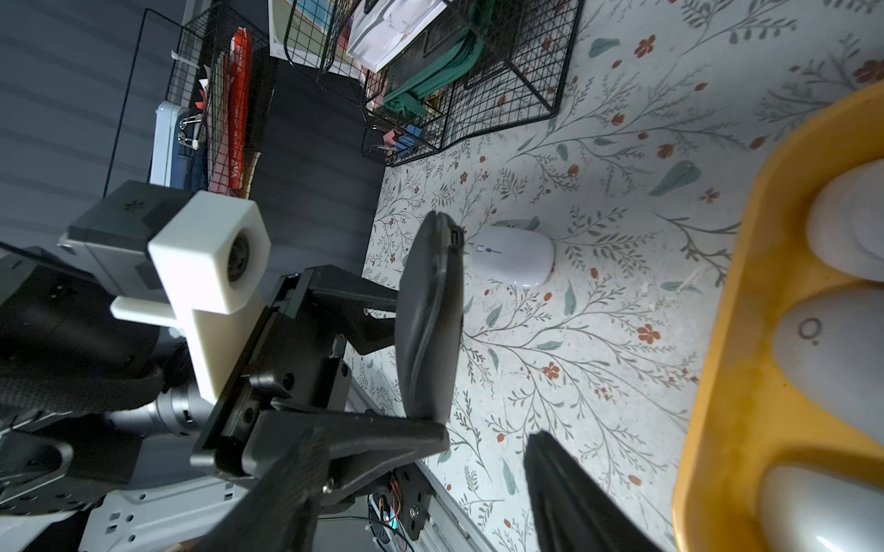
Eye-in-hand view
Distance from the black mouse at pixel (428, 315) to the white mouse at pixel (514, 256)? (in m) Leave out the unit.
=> 0.230
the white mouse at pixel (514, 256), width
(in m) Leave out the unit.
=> 0.056
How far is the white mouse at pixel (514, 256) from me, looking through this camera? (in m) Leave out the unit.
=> 0.324
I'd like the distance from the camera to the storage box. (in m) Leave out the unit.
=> 0.163
